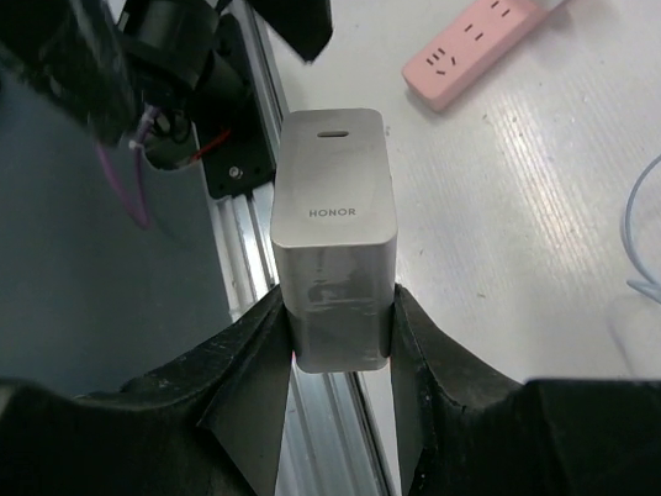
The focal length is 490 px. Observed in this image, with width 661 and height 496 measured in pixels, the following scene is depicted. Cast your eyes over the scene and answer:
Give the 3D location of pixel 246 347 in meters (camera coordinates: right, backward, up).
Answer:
(-0.016, -0.096, -0.019)

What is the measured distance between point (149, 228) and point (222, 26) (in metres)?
0.225

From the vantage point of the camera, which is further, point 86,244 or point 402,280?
point 86,244

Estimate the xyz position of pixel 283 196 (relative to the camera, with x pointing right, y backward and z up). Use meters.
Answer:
(-0.011, -0.115, 0.012)

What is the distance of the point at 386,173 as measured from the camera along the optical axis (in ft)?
0.388

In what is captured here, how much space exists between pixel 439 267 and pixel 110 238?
1.125ft

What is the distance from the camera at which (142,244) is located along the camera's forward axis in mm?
497

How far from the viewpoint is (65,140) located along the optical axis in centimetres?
57.4

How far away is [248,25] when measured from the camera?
503mm

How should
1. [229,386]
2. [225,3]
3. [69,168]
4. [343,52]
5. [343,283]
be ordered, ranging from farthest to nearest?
[69,168]
[225,3]
[343,52]
[343,283]
[229,386]

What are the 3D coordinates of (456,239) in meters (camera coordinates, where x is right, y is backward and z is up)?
(0.101, -0.383, 0.006)

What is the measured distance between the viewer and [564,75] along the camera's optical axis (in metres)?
0.377

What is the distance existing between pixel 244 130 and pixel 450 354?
418 millimetres

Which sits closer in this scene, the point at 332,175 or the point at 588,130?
the point at 332,175

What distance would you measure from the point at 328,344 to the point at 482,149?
30.5 cm

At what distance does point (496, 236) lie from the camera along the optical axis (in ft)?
1.219

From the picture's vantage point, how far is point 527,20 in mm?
373

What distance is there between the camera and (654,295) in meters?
0.322

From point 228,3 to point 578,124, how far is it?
374mm

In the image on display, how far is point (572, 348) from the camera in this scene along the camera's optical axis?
336mm

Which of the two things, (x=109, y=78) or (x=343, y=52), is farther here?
(x=343, y=52)

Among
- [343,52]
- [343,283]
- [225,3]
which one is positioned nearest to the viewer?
[343,283]

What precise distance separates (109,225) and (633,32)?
51.9 centimetres
